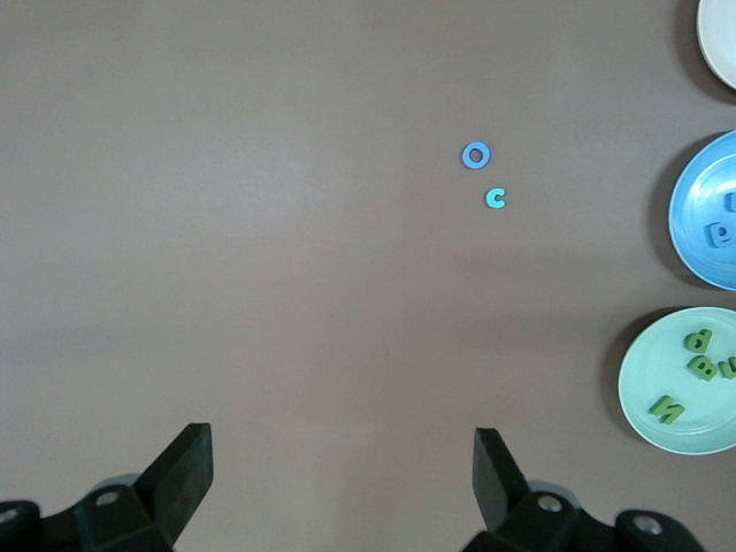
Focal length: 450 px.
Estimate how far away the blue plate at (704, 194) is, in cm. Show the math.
True span ≈ 15.6 cm
Edge pixels: (702, 150), (702, 278)
Span in the image = 278 - 150 = 128 px
Distance = focal length * true span / span in the image = 450 * 15.6 / 128 = 54.8 cm
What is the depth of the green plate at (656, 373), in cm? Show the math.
True span ≈ 18.9 cm
Edge pixels: (677, 312), (677, 452)
Span in the image = 452 - 312 = 140 px
Distance = focal length * true span / span in the image = 450 * 18.9 / 140 = 60.8 cm
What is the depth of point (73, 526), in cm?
10.0
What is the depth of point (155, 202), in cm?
60.8
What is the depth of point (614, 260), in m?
0.57
